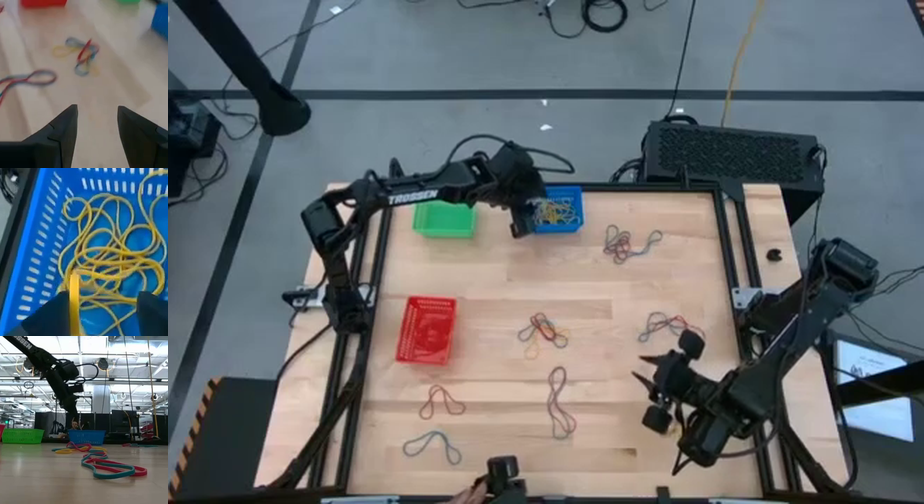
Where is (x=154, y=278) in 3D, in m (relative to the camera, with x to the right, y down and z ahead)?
(0.056, 0.021, 0.207)

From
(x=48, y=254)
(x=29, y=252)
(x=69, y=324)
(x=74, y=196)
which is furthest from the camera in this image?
(x=74, y=196)

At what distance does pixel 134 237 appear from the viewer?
219 mm

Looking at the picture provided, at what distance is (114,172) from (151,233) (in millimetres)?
58

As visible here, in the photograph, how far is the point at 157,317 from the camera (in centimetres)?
8.5

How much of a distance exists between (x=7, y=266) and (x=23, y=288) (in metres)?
0.05

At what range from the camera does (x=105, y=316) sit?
0.21m

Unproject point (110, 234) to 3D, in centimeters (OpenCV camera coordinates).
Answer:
(2.2, -1.4, 21.9)

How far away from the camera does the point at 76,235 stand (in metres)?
0.23

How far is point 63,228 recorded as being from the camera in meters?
0.22

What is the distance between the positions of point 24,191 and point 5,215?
1.07 m

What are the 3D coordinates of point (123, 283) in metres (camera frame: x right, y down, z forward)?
(0.032, 0.025, 0.211)

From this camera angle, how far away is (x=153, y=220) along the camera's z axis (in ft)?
0.72

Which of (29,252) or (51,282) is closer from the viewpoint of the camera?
(29,252)

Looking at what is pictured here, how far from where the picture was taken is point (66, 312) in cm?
8.5

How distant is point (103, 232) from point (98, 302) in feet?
0.19

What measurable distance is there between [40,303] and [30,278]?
0.087 ft

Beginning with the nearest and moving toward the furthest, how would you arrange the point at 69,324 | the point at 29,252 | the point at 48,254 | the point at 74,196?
1. the point at 69,324
2. the point at 29,252
3. the point at 48,254
4. the point at 74,196

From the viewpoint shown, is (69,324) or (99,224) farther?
(99,224)

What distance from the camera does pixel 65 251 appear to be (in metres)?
0.22

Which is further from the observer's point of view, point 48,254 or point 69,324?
point 48,254

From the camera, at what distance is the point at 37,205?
0.606 feet

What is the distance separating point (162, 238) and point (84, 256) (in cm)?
6.5
